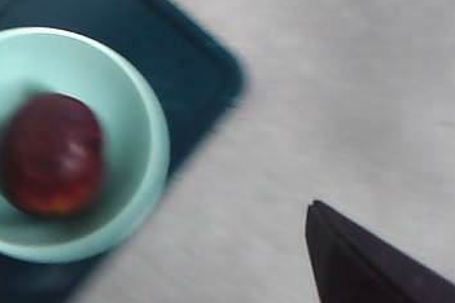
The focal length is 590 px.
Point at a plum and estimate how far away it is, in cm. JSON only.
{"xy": [49, 159], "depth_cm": 30.6}
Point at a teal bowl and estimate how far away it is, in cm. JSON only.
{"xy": [7, 66], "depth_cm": 33.6}
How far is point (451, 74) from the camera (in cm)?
45.7
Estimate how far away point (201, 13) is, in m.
0.427
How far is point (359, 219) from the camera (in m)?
0.384
